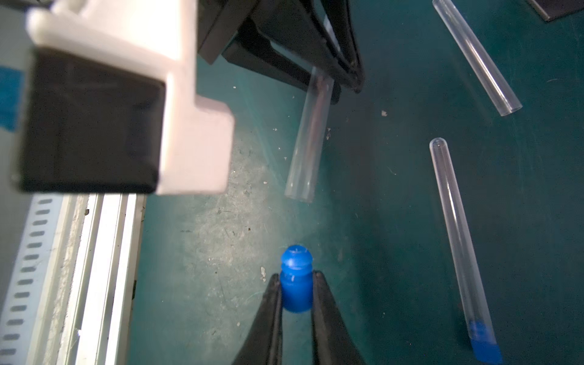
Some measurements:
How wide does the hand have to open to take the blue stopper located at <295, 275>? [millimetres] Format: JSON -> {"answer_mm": 14}
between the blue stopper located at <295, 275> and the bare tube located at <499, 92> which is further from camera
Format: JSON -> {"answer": "bare tube"}
